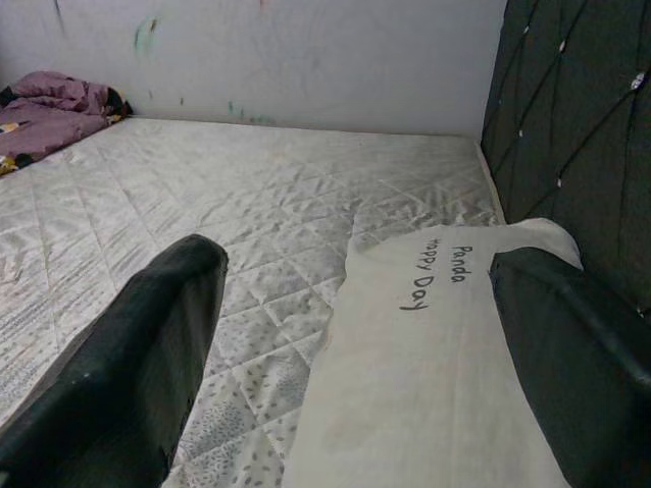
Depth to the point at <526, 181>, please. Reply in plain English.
Depth: 787 millimetres.
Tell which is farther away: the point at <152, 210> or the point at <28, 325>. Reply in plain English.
Farther: the point at <152, 210>
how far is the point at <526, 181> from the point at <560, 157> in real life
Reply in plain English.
About 155 millimetres.
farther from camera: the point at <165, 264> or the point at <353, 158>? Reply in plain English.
The point at <353, 158> is the more distant one.
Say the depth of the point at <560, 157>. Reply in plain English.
I'd say 634 millimetres.
